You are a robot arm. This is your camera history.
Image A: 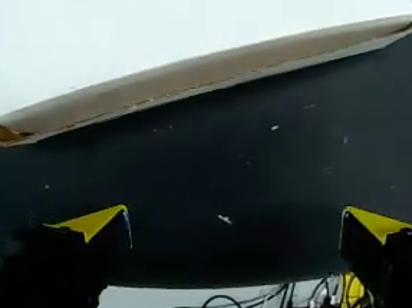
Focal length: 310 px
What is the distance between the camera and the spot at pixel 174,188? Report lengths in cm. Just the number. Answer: 13.8
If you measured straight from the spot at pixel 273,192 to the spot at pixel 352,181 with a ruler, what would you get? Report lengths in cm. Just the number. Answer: 4.1
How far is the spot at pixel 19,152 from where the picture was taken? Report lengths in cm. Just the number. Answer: 13.6
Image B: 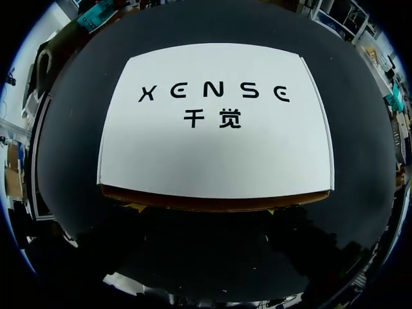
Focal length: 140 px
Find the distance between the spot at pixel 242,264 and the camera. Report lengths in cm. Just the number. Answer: 9.8
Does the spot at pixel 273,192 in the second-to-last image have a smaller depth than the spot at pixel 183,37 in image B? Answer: Yes
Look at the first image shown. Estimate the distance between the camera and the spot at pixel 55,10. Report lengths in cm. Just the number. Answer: 9.8
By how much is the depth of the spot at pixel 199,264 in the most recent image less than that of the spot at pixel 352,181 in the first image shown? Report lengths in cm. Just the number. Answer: 3.7
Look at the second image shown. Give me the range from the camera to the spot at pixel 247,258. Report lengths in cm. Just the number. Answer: 9.9
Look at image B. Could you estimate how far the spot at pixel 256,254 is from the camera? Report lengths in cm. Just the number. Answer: 9.9
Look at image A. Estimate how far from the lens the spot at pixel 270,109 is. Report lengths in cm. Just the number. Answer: 13.9
